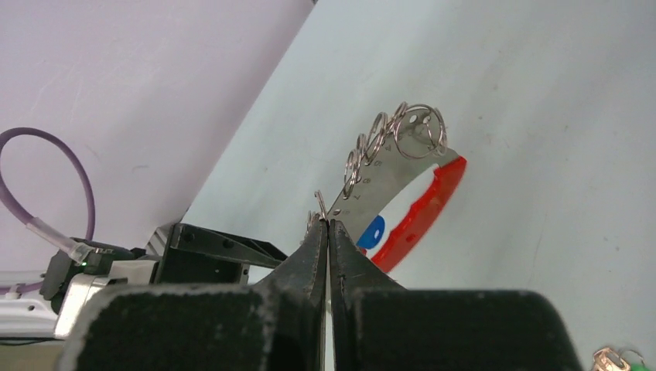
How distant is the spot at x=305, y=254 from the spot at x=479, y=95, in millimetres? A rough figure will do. 474 millimeters
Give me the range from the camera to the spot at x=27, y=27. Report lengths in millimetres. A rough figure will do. 547 millimeters
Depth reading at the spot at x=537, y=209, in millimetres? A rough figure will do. 389 millimeters
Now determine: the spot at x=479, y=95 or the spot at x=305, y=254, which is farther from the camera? the spot at x=479, y=95
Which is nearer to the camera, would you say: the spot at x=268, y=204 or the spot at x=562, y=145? the spot at x=562, y=145
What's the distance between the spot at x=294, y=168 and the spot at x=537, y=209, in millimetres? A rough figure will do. 405 millimeters
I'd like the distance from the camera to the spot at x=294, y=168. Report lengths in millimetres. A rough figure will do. 640 millimeters
